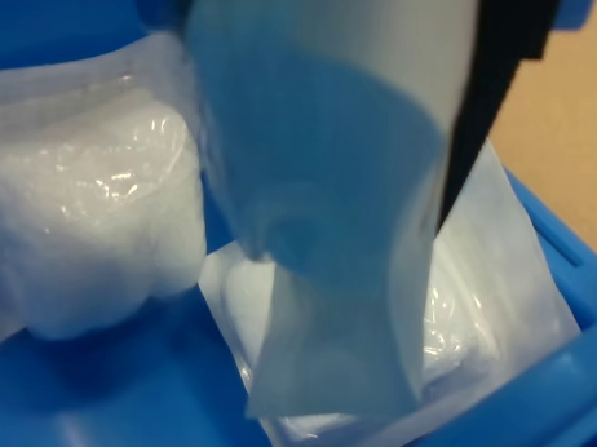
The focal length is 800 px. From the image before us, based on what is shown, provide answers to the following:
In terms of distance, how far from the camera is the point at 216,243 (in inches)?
9.98

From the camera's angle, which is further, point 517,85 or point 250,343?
point 517,85

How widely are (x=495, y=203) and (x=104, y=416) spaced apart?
0.365 ft

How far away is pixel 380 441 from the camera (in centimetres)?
19.1

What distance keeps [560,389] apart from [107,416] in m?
0.14

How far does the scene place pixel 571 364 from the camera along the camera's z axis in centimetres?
9.7

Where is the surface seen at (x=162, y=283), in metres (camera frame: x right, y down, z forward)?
(-0.034, 0.015, 0.198)

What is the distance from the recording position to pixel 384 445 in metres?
0.19

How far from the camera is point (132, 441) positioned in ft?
0.66

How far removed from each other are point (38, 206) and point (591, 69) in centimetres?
22.6

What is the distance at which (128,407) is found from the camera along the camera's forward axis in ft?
0.67

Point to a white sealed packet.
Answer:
(323, 180)

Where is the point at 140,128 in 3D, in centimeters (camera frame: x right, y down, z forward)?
(-3.7, -2.2, 19.0)

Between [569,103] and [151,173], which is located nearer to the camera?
[151,173]

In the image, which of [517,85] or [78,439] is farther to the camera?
[517,85]

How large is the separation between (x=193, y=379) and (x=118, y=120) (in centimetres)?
7.1

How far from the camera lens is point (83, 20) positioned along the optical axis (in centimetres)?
18.5

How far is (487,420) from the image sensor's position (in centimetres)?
9.0
